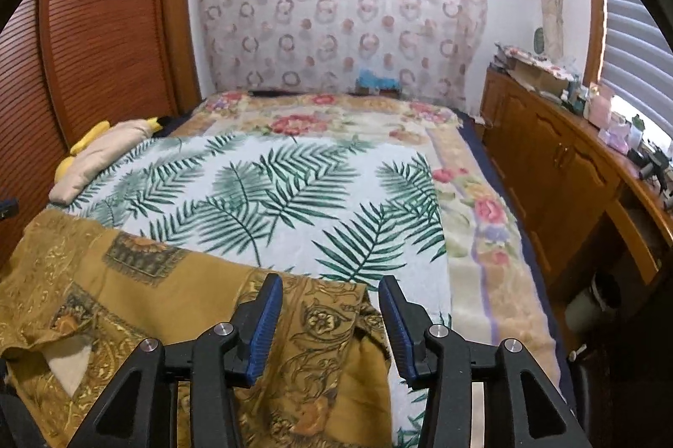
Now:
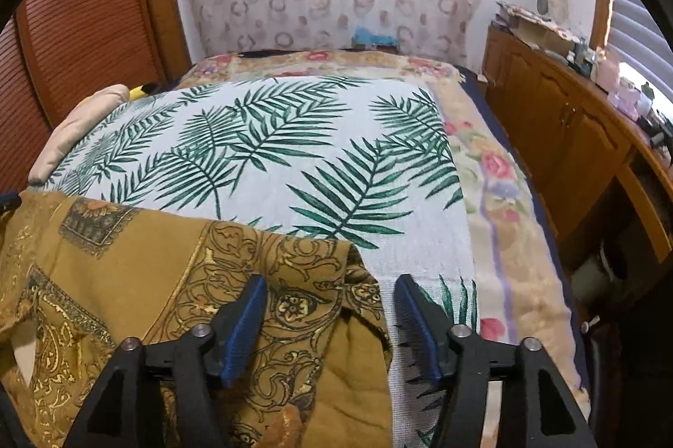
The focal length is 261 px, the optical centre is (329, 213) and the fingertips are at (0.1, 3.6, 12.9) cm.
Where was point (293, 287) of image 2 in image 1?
[323, 305]
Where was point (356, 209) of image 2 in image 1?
[365, 262]
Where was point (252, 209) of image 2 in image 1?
[286, 259]
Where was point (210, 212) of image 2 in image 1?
[251, 260]
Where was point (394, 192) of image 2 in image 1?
[393, 249]
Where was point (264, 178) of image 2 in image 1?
[293, 234]
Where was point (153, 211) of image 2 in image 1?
[200, 253]
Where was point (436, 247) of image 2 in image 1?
[423, 291]
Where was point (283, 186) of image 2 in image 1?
[309, 242]
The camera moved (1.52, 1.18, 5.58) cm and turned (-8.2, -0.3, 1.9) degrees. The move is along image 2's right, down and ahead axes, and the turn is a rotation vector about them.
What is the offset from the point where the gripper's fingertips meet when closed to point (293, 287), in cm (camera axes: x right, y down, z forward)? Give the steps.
Match in image 1: (323, 305)
Lens distortion: small
Without the rotation = (323, 305) rotated by (8.2, 0.3, -1.9) degrees = (327, 265)
Shift in x = 327 - 293 = 34 px
Pixels from centre = 327 - 329 = -2 px
Depth = (focal length * move right - pixels from centre * move ahead) / shift = (261 * 1.52 - (-2) * 5.58) / 34 = (396.72 - (-11.16)) / 34 = 407.88 / 34 = 12.0 cm
Right of the camera = (x - centre x) * depth / focal length = (293 - 329) * 12.0 / 261 = -1.7 cm
Down from the camera = (y - centre y) * depth / focal length = (287 - 213) * 12.0 / 261 = 3.4 cm
Offset = (right, down, depth) - fingertips = (-1.7, 3.4, 12.0) - (0.1, 3.6, 12.9) = (-1.8, -0.2, -0.9) cm
Is that point where the fingertips would close? yes
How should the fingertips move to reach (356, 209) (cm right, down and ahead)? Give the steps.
Match in image 1: (365, 262)
Lens distortion: too large to triangulate
Depth by eye ~ 16.0 cm
Right of the camera = (x - centre x) * depth / focal length = (356 - 329) * 16.0 / 261 = 1.7 cm
Down from the camera = (y - centre y) * depth / focal length = (209 - 213) * 16.0 / 261 = -0.2 cm
Offset = (right, down, depth) - fingertips = (1.7, -0.2, 16.0) - (0.1, 3.6, 12.9) = (1.6, -3.8, 3.1) cm
Is that point where the fingertips would close? no
